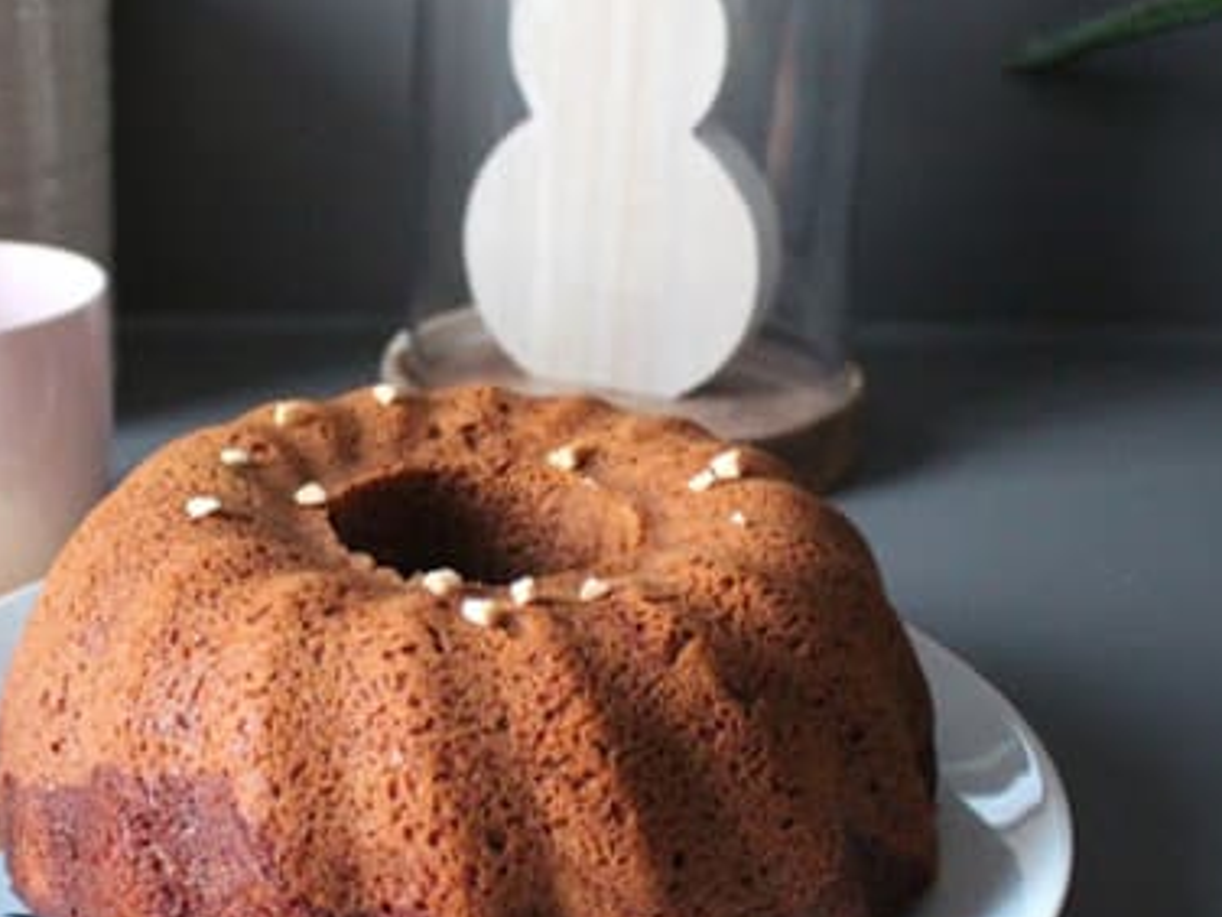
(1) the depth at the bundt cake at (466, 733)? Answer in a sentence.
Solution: I'd estimate 720 millimetres.
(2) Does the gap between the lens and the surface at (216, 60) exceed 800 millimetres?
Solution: yes
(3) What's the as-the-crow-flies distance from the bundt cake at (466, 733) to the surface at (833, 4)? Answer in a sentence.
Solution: It's about 427 millimetres.
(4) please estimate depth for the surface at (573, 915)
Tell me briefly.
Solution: Roughly 719 millimetres.
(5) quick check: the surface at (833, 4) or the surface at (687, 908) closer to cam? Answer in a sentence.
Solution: That's the surface at (687, 908).
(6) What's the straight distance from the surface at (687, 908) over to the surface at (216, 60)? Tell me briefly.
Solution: Straight line: 482 millimetres.
